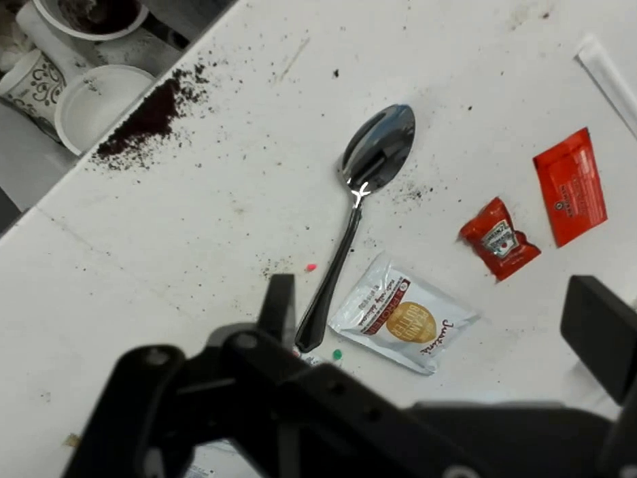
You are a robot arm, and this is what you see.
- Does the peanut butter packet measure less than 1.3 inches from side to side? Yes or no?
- No
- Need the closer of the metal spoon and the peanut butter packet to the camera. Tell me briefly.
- Should be the metal spoon.
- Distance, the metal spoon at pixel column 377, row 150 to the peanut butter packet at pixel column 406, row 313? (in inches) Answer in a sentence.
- That's roughly 5.2 inches.
